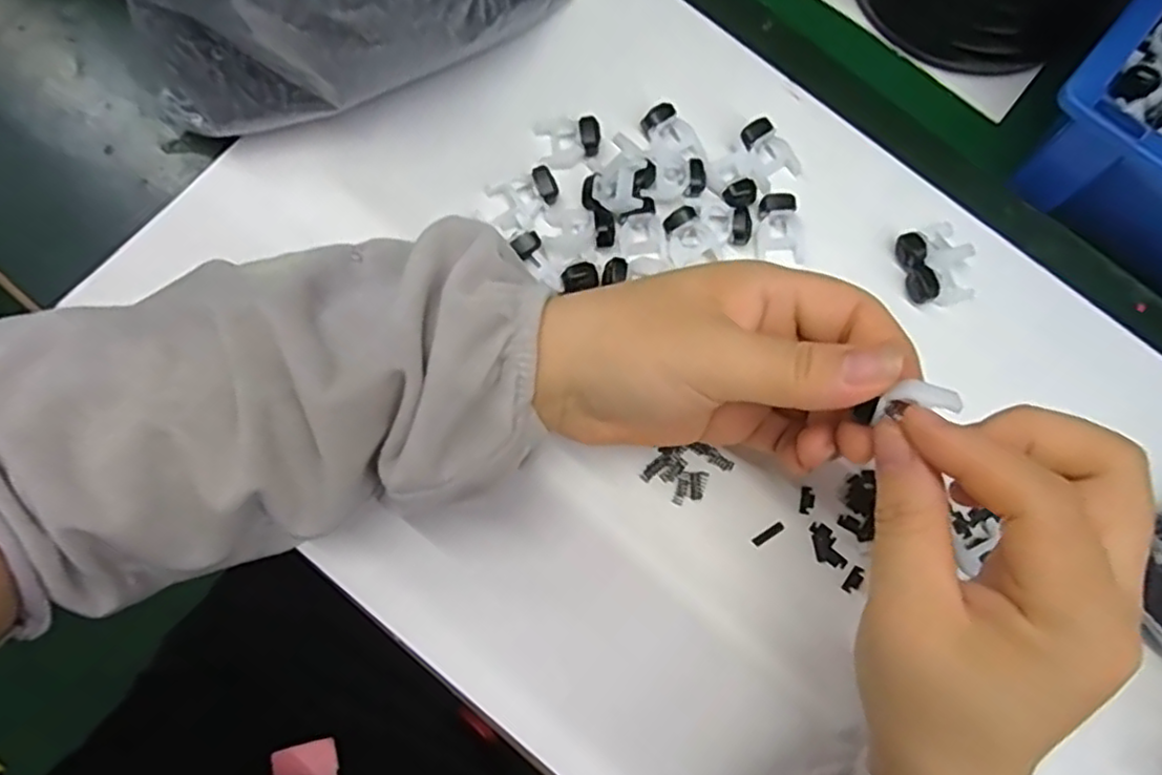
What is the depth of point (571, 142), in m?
0.306
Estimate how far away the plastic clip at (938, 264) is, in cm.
31.1
